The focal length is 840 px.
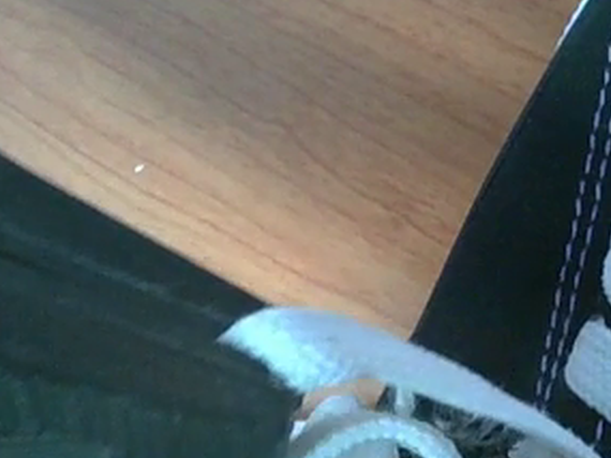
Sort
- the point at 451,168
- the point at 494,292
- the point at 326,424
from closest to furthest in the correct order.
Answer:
the point at 326,424 → the point at 494,292 → the point at 451,168

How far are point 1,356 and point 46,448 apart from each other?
0.052ft

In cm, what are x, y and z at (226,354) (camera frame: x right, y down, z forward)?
(-0.7, 1.1, 7.8)

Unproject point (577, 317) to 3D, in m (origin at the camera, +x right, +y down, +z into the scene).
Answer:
(0.038, 0.013, 0.115)

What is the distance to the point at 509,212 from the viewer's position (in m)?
0.127

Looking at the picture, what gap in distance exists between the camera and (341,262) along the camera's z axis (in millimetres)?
177

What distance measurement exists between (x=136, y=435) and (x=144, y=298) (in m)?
0.012

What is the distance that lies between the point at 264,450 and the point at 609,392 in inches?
1.63

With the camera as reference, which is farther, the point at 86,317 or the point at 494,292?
the point at 494,292

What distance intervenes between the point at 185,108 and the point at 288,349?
0.136m

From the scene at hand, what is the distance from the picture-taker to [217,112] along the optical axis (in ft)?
0.654

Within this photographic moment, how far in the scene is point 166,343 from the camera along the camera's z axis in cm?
7.6

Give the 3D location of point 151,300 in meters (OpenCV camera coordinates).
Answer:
(-0.013, 0.006, 0.078)

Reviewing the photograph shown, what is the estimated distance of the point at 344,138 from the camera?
18.0 centimetres

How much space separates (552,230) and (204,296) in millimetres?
61

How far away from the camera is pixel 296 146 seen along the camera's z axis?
0.187 meters

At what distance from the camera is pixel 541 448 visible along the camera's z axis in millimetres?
88

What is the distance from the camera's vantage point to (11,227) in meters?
0.076

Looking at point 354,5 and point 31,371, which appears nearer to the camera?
point 31,371

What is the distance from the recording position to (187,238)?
19.9 centimetres

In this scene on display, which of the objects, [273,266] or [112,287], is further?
[273,266]

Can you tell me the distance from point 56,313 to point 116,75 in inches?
6.06

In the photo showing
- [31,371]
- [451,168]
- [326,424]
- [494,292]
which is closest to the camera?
[31,371]
